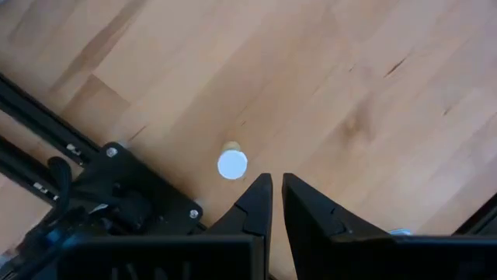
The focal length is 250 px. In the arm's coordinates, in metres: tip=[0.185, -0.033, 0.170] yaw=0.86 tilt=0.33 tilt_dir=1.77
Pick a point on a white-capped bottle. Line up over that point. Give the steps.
White-capped bottle: at (232, 164)
Where the gripper would land: (235, 153)
Gap right in the image ≈ -0.002 m
Gap up in the image ≈ -0.010 m
Image right, in the arm's axes = (cos(yaw), sin(yaw)) = (cos(0.86), sin(0.86)) = (0.652, 0.758)
Image up, in the arm's axes = (-sin(yaw), cos(yaw)) = (-0.758, 0.652)
Move = gap right × image right + gap up × image up = -0.002 × (0.652, 0.758) + (-0.010) × (-0.758, 0.652) = (0.006, -0.008) m
Goal = tip + move = (0.185, -0.033) + (0.006, -0.008) = (0.191, -0.041) m
Distance to move = √(0.006² + (-0.008)²) = 0.010 m
Already lined up (within 0.02 m)? 0.010 < 0.02, so yes
